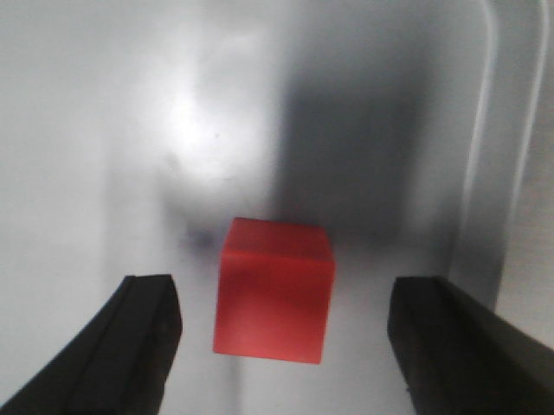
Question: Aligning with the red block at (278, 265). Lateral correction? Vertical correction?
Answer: right by 0.0 cm; up by 0.2 cm

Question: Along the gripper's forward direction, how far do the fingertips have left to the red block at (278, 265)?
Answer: around 1.6 cm

